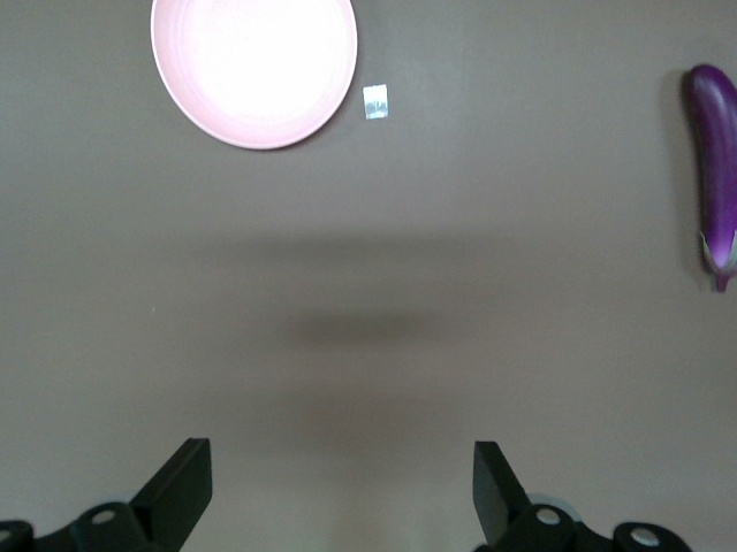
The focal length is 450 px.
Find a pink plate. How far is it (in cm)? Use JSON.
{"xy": [255, 63], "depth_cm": 44.9}
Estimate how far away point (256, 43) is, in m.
0.444
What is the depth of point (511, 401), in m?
0.556
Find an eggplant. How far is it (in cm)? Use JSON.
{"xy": [716, 173], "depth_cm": 46.1}
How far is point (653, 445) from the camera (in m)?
0.574
